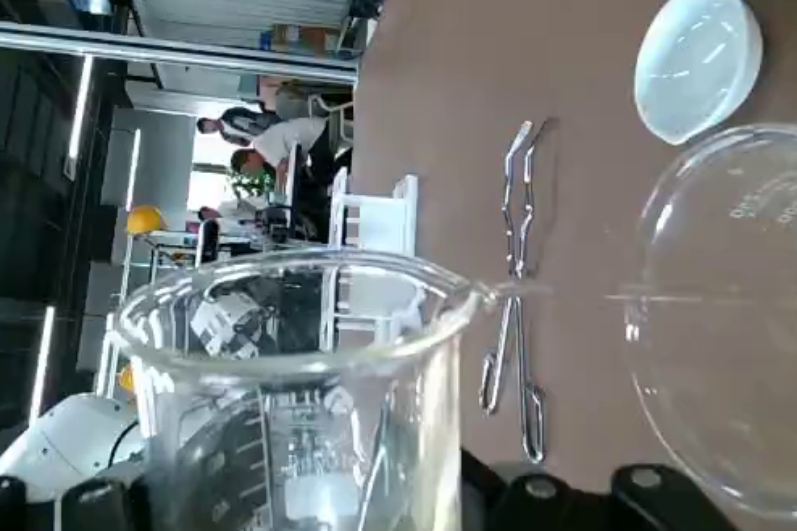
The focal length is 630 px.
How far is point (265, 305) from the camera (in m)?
0.138
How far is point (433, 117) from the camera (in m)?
0.742
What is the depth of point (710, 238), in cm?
27.2
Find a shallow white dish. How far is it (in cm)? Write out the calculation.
Location: (697, 66)
Edge pixels: (640, 116), (748, 9)
Span in pixels = √((748 - 640)² + (116 - 9)²) = 152 px
Actual span ≈ 6.4 cm
Depth = focal length · actual span / span in pixels = 630 · 6.4 / 152 = 26.5 cm
